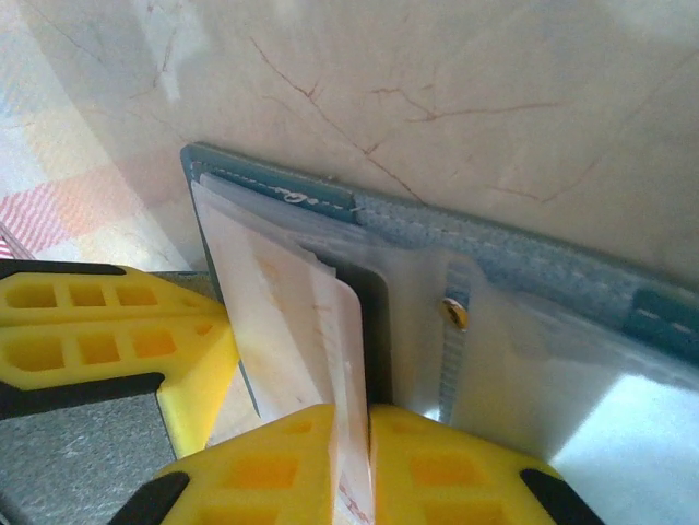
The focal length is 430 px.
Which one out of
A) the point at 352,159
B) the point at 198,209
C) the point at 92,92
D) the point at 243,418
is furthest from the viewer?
the point at 243,418

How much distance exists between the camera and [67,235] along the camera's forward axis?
261mm

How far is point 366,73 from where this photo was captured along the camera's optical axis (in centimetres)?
6.4

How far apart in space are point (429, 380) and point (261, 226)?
45 mm

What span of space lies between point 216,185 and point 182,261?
6.4cm

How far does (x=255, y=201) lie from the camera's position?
8.8cm

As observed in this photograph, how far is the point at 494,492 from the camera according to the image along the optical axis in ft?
0.188

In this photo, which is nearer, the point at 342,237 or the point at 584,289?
the point at 584,289

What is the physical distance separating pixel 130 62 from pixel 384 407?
4.17 inches

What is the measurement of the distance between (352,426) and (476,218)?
53 mm

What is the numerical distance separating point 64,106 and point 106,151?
2.8 centimetres

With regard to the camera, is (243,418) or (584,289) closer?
(584,289)

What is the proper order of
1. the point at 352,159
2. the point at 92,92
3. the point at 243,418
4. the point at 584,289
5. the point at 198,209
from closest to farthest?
1. the point at 584,289
2. the point at 352,159
3. the point at 198,209
4. the point at 92,92
5. the point at 243,418

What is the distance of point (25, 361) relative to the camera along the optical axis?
0.089 meters

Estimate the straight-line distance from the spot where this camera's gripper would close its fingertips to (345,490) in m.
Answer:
0.030

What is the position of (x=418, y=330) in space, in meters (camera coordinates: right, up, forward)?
(0.013, -0.012, 0.074)

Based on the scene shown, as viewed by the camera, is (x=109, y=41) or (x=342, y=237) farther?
(x=109, y=41)

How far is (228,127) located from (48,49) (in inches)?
3.91

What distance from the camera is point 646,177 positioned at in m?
0.046

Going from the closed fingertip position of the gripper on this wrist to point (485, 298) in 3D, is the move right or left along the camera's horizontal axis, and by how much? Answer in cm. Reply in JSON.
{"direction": "right", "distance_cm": 1.9}

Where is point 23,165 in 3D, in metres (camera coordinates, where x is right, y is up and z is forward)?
(-0.193, 0.059, 0.255)

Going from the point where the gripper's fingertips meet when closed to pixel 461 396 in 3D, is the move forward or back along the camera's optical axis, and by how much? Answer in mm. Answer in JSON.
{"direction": "back", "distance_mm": 19}

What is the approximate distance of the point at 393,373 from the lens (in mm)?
84

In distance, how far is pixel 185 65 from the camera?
0.309 ft

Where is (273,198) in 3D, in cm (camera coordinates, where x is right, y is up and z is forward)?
(-1.4, 1.3, 8.7)

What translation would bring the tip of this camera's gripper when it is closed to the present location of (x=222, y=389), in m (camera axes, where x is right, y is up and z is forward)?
(-0.036, 0.000, 0.027)

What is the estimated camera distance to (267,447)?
2.79 inches
